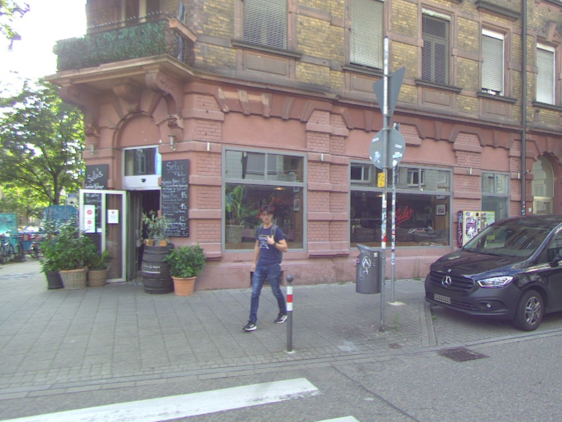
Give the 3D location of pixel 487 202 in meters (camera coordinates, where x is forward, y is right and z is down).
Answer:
(12.20, 6.49, -0.27)

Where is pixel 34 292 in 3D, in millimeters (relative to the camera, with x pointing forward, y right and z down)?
(8046, -4659, 1504)

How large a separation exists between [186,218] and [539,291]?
6.85 metres

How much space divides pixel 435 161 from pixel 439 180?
0.75m

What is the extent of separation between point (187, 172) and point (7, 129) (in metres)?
30.9

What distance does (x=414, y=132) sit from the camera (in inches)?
441

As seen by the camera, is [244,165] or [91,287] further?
[244,165]

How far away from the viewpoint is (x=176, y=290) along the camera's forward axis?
829cm

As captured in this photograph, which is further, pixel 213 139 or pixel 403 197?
pixel 403 197

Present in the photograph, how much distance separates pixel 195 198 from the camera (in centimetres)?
887

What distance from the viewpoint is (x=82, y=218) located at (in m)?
9.42

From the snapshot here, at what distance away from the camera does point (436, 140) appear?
37.8ft

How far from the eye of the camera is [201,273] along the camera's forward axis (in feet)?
28.8

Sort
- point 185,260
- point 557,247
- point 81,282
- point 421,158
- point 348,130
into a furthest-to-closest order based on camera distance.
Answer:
point 421,158 → point 348,130 → point 81,282 → point 185,260 → point 557,247

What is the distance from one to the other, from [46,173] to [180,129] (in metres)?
34.3

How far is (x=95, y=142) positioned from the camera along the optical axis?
32.7 feet

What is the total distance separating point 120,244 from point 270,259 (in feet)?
16.6

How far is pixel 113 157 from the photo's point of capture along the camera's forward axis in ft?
32.5

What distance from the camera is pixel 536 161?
46.9 ft

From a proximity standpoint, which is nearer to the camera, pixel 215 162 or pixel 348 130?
pixel 215 162

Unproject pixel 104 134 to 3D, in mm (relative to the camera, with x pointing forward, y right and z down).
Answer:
(9946, -4128, -1716)

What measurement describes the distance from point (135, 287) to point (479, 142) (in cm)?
1048

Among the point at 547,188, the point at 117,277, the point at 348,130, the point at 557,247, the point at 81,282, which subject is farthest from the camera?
the point at 547,188
